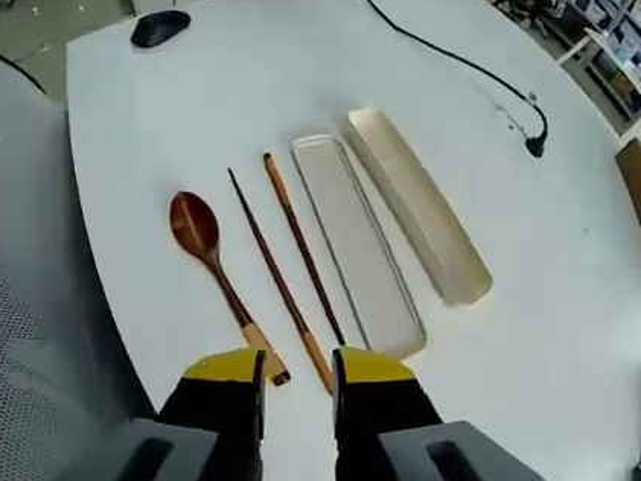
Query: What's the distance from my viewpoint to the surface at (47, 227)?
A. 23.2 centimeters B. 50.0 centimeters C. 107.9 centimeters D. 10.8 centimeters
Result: A.
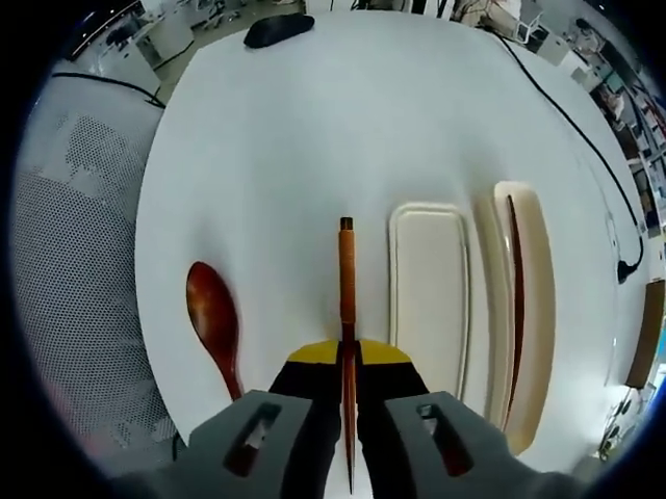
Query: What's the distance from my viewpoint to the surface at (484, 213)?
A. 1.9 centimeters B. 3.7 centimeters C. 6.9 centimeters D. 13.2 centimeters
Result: D.
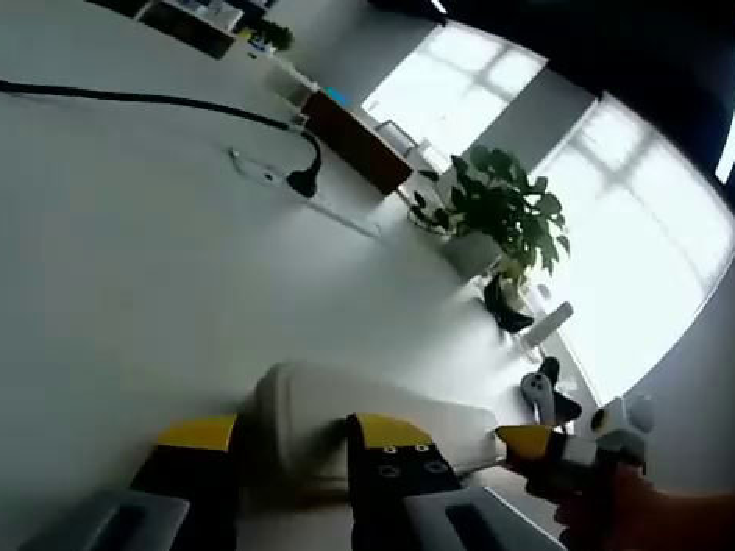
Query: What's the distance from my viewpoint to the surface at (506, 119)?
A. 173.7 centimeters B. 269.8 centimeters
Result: B.
